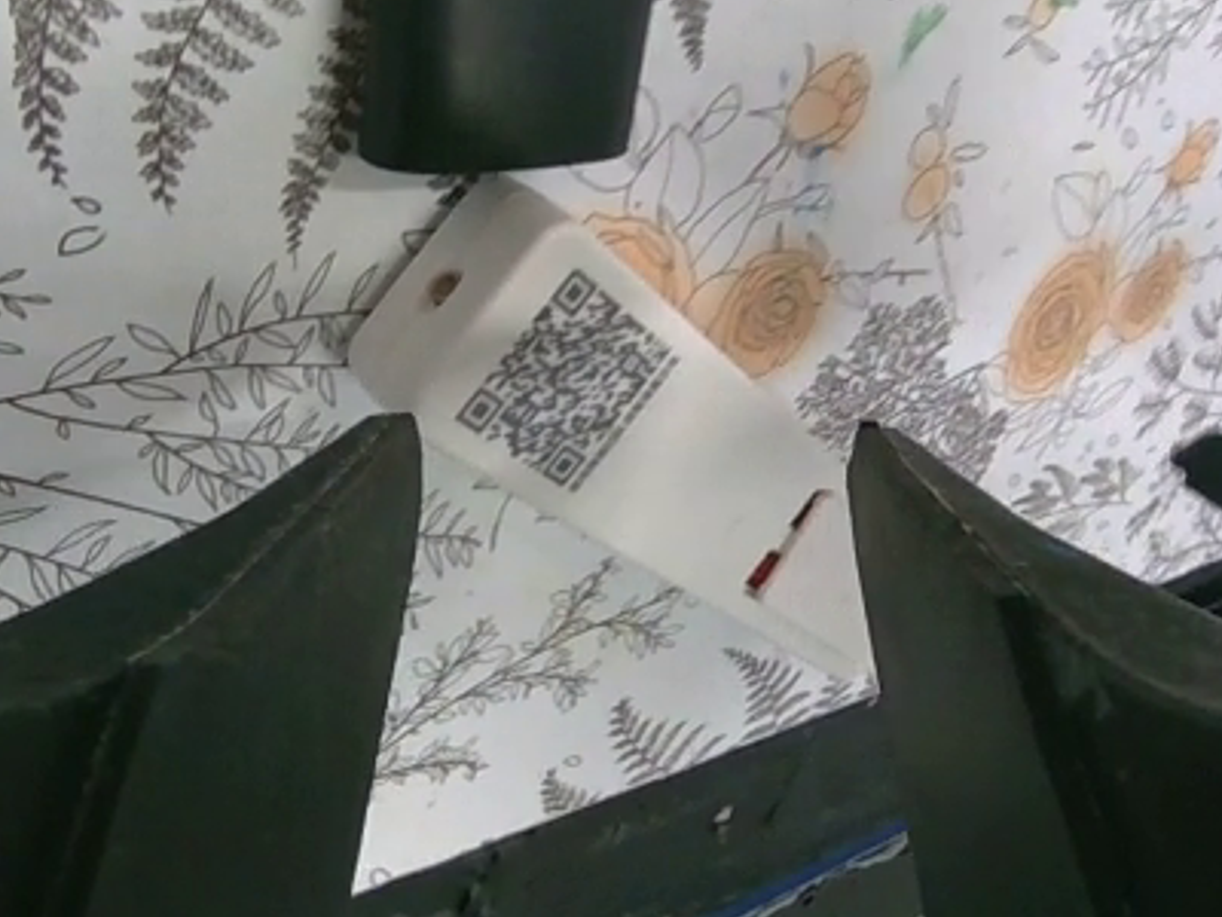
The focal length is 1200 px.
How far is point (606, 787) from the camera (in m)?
0.26
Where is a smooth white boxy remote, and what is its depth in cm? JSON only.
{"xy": [542, 368], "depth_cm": 16.1}
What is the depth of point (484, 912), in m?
0.25
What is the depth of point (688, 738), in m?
0.27
